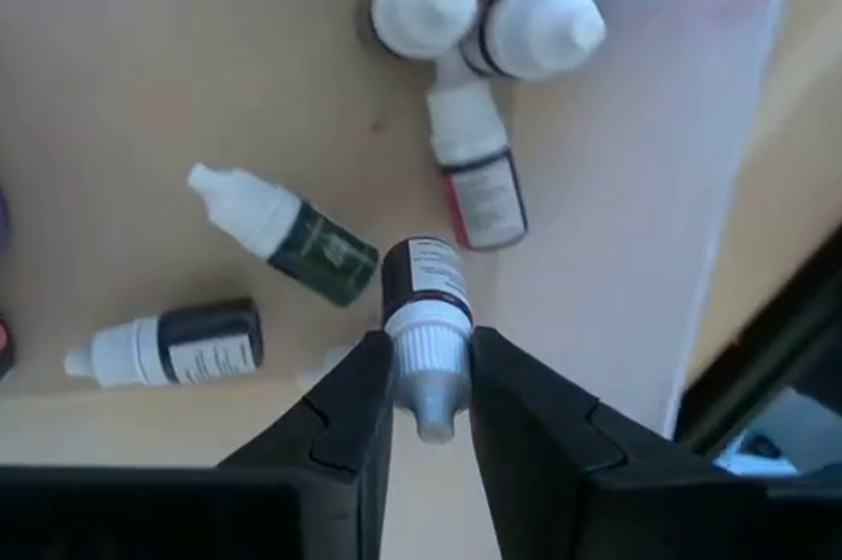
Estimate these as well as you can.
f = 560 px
Measured across, the small dark food coloring bottle @ [196, 344] comes to 17 mm.
From where the picture was taken, the white cap @ [255, 206] is about 130 mm away.
Relative to the camera, the small dark food coloring bottle @ [196, 344] sits at a depth of 135 mm.
